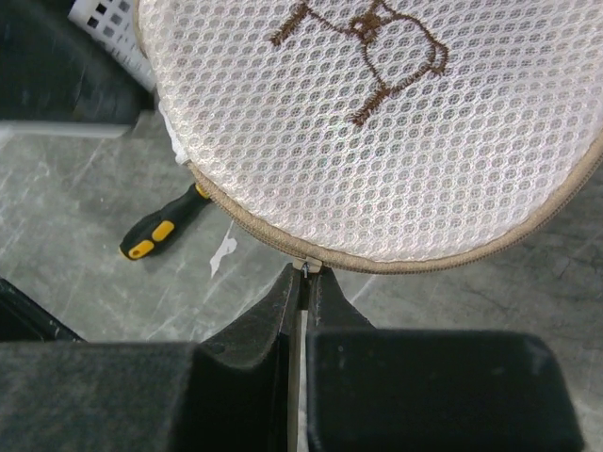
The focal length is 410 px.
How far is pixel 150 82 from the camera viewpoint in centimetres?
21.5

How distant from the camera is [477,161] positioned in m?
0.123

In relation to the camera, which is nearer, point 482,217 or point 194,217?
point 482,217

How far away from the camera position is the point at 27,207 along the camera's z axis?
0.438 metres

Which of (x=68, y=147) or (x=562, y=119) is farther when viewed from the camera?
(x=68, y=147)

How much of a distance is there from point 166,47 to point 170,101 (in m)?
0.017

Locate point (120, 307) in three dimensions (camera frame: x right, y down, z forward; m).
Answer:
(-0.152, 0.069, 0.353)

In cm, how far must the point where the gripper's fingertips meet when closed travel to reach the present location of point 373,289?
11.4

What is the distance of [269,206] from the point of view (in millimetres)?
132

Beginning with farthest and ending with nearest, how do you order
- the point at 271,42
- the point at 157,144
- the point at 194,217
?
the point at 157,144 > the point at 194,217 > the point at 271,42

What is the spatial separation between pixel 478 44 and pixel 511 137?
0.031 metres

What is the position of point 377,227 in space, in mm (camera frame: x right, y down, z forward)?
(24, 0, 127)

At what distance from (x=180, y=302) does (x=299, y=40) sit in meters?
0.243

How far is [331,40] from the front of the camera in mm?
135

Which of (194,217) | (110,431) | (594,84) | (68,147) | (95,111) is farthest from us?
(68,147)

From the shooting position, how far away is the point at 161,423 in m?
0.030

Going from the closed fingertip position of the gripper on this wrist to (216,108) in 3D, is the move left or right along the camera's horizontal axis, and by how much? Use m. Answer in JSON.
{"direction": "left", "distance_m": 0.031}

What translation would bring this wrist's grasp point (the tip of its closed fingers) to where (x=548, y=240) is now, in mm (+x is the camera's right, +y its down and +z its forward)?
(130, -10, 62)

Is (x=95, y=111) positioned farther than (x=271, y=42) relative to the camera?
Yes

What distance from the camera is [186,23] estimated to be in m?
0.133

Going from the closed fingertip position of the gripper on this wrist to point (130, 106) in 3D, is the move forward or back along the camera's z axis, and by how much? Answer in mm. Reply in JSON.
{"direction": "forward", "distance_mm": 61}

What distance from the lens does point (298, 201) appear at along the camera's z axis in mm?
133

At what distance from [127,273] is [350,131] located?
28.4 cm

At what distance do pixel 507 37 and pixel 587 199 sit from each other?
131 millimetres

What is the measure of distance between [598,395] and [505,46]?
0.177 metres

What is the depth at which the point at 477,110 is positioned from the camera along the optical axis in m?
0.124

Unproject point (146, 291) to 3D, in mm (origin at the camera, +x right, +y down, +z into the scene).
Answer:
(-126, 53, 342)
